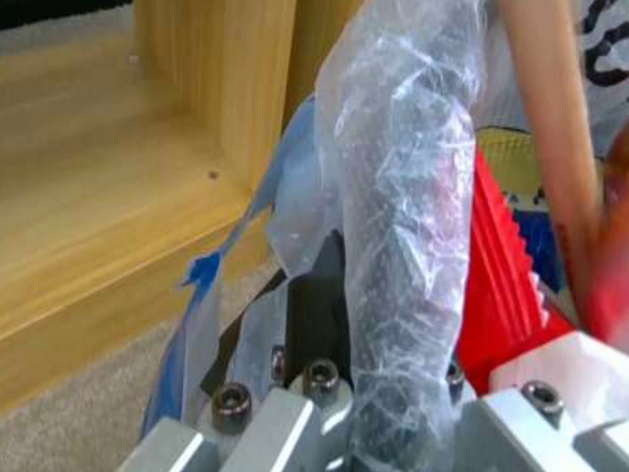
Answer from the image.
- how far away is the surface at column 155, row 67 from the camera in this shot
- 74.4 cm
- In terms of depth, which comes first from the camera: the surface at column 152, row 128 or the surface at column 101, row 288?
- the surface at column 101, row 288
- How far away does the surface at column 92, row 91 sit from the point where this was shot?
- 67.6 cm
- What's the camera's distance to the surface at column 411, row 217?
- 10.8 cm
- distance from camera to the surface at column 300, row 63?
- 65.0 cm
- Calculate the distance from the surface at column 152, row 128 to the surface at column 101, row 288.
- 22.9 cm
